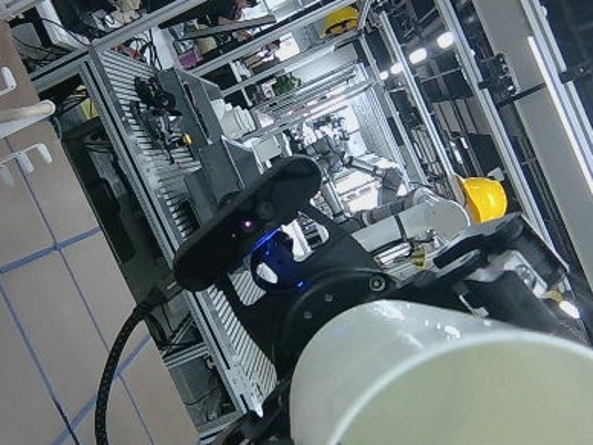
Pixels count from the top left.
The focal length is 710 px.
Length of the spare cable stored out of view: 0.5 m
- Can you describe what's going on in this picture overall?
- This is a tilted view of a cluttered robotics workspace, with a black camera-like device and a large white rounded object close up. Behind them are metal frames, robotic equipment, yellow helmet-like objects and bright lights. A tan surface marked with blue lines runs down the left side.
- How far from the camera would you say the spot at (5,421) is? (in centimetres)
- 82.6 cm.
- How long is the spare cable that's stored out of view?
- 0.5 m
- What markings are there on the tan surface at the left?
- Blue lines forming a grid
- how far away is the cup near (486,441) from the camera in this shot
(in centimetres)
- 19.3 cm.
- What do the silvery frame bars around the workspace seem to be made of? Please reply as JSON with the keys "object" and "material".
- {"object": "frame bars", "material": "metal, probably aluminium"}
